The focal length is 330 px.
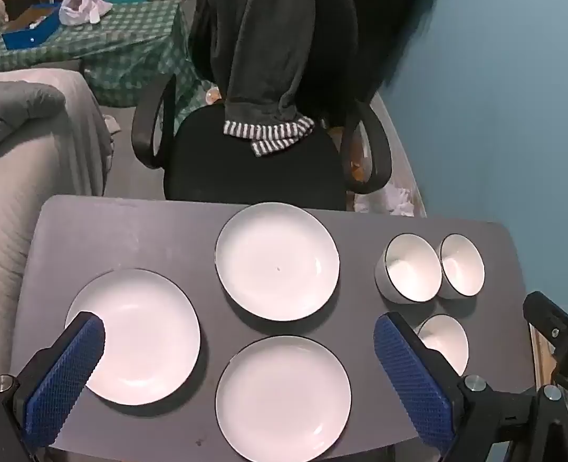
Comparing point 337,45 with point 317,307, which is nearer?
point 317,307

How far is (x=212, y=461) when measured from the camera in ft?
1.061

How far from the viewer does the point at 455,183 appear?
84.3 cm

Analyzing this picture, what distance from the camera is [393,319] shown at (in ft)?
0.336

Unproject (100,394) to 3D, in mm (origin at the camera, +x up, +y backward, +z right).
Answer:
(-196, -301, -206)

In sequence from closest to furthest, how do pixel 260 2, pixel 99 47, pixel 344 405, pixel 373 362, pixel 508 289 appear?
pixel 344 405 < pixel 373 362 < pixel 508 289 < pixel 260 2 < pixel 99 47

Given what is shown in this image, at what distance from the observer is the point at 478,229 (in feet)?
2.035

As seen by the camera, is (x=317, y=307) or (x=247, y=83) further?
(x=247, y=83)

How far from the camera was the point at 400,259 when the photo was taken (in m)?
0.516

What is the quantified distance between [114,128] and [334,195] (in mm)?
1079

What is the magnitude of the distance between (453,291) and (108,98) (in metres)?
1.584

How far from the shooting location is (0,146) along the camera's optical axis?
2.156ft

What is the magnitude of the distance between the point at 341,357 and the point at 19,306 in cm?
46.2

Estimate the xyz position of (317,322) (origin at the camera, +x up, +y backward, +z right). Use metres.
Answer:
(-0.129, -0.445, 0.049)

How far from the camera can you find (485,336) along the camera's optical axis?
0.507 metres

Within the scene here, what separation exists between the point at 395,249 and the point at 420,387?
0.442 meters

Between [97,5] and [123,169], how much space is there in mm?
911

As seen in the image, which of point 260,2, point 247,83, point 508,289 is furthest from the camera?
point 247,83

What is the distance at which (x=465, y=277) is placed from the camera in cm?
52.5

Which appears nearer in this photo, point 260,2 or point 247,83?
point 260,2

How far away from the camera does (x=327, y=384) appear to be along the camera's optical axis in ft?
1.301

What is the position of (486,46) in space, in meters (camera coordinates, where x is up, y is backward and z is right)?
(0.471, -0.637, 0.561)

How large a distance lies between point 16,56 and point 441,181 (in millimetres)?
1824
